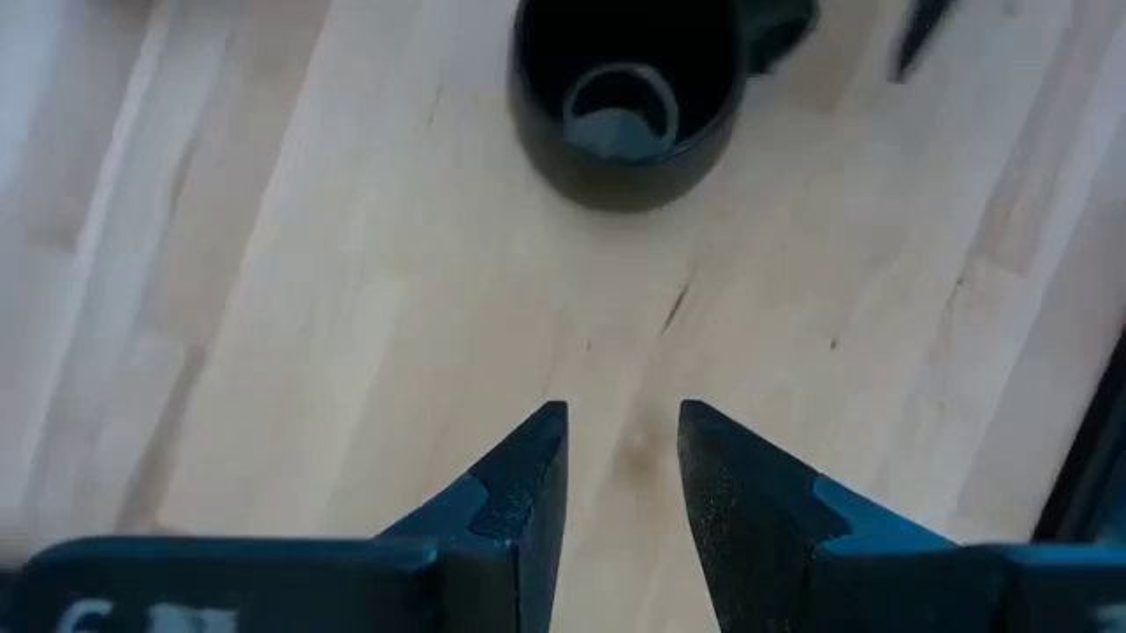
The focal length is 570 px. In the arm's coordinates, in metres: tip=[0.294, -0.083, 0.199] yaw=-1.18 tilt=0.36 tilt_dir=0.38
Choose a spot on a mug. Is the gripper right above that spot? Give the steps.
Mug: pixel (623, 85)
Where the gripper would land: (585, 361)
Gap right in the image ≈ 0.020 m
Gap up in the image ≈ 0.149 m
Image right, in the arm's axes = (cos(yaw), sin(yaw)) = (cos(-1.18), sin(-1.18)) = (0.381, -0.925)
Image up, in the arm's axes = (-sin(yaw), cos(yaw)) = (0.925, 0.381)
Move = gap right * image right + gap up * image up = 0.020 * (0.381, -0.925) + 0.149 * (0.925, 0.381) = (0.145, 0.038) m
New position = tip + move = (0.294, -0.083) + (0.145, 0.038) = (0.439, -0.045) m
Length of the move = sqrt(0.145^2 + 0.038^2) = 0.150 m
Lined up (within 0.02 m)? 0.150 >= 0.02, so no
